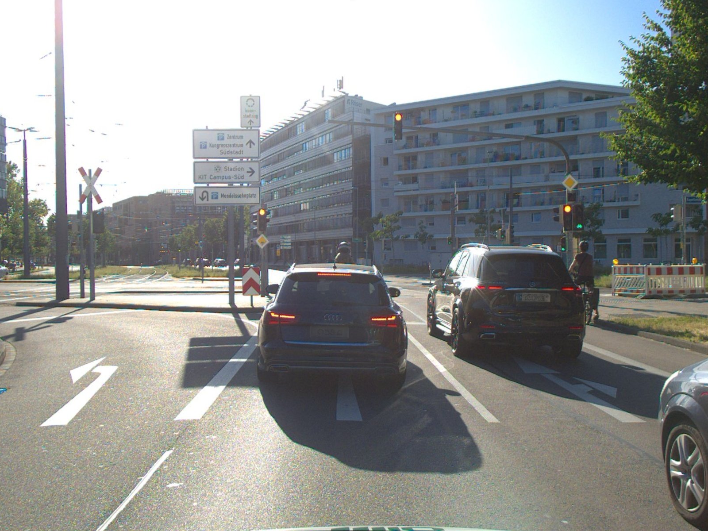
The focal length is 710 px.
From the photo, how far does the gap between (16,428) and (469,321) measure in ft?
21.6

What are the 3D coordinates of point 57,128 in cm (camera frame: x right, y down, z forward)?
(-1088, -481, 2612)

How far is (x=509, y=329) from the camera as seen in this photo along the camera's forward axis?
423 inches

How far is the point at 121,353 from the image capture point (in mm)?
12027

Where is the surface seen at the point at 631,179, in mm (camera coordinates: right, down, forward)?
(5850, -1729, 15065)

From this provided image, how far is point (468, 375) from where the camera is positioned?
961 cm

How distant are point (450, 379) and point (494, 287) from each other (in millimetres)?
2175

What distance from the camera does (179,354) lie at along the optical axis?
11.5m

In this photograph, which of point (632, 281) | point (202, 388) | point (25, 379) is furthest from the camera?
point (632, 281)

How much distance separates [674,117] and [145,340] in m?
10.8

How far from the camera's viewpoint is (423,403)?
7.85 m

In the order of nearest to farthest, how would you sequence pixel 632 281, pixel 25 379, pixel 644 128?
pixel 25 379
pixel 644 128
pixel 632 281

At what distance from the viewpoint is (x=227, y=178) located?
69.7ft

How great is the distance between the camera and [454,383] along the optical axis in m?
8.83

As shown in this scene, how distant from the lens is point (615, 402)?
7.88 meters

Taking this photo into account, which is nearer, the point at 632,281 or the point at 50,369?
the point at 50,369

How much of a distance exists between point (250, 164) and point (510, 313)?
12.3 meters

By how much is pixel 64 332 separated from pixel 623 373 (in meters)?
11.2

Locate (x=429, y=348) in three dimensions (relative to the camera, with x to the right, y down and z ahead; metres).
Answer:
(1.30, 1.36, 12.28)

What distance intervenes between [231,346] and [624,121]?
872 cm

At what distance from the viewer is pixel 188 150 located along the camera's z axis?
69.1 feet

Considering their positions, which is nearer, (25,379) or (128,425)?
(128,425)
